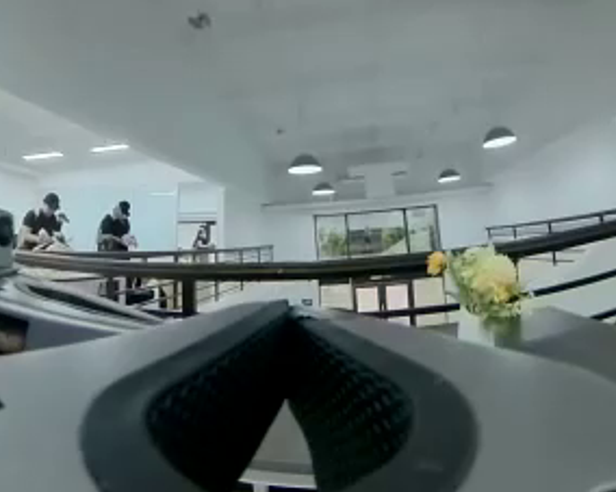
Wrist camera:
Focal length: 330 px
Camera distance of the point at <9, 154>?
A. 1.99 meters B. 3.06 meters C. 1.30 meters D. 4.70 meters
D. 4.70 meters

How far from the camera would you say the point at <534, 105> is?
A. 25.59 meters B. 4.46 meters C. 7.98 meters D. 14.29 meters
B. 4.46 meters

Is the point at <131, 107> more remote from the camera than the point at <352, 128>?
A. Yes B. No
B. No

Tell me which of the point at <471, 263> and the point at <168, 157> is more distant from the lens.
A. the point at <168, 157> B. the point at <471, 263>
A. the point at <168, 157>

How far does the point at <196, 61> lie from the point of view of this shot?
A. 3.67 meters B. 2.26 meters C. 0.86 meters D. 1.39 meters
A. 3.67 meters

